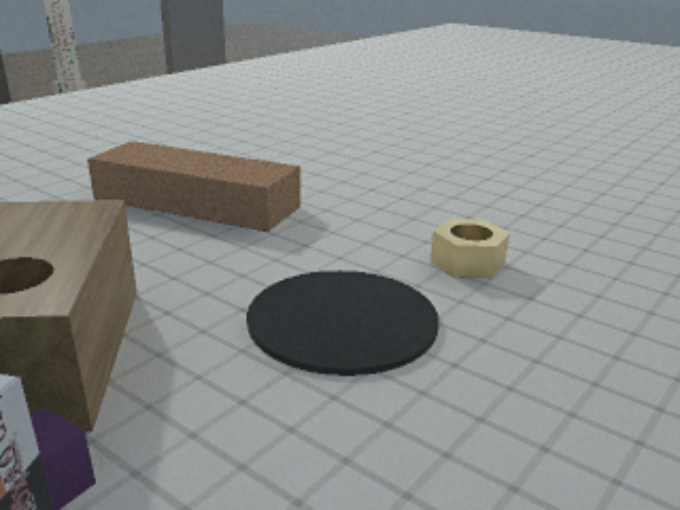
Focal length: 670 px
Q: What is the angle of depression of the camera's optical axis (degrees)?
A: 25 degrees
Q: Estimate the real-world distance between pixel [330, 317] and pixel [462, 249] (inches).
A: 3.6 inches
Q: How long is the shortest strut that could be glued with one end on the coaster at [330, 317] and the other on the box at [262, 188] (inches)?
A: 2.7 inches
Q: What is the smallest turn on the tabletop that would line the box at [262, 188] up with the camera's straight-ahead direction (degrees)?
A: 69 degrees
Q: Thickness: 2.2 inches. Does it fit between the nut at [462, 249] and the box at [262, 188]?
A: Yep
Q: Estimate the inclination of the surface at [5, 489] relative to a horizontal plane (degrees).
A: 90 degrees
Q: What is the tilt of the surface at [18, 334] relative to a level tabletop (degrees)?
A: 90 degrees
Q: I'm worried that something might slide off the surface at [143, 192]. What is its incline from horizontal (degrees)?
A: 90 degrees
